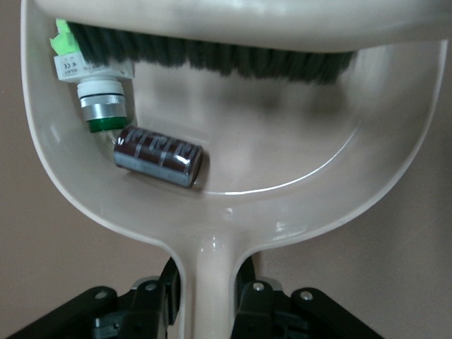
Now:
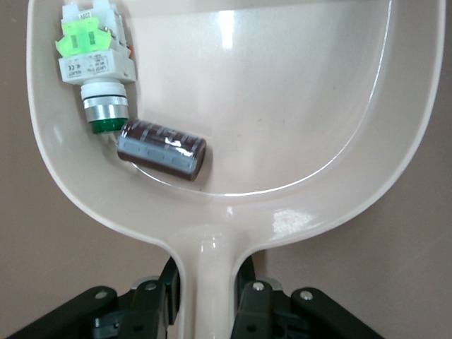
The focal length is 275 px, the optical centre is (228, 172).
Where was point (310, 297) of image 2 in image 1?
on the gripper
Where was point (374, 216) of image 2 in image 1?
hidden
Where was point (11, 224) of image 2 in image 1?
out of view
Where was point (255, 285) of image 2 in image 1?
on the gripper
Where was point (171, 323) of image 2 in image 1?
on the gripper
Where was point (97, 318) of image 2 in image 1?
on the gripper
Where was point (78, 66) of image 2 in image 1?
moved
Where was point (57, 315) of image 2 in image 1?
on the gripper
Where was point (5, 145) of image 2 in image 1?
out of view
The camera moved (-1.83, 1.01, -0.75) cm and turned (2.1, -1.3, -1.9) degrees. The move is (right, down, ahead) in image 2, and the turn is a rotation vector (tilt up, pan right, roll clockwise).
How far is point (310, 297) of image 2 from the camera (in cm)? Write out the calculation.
Match in image 1: it moves with the camera, so can't triangulate
Depth ~ 10.7 cm
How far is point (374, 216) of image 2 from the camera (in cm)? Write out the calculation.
Match in image 1: hidden, so can't triangulate
Depth ~ 19.0 cm
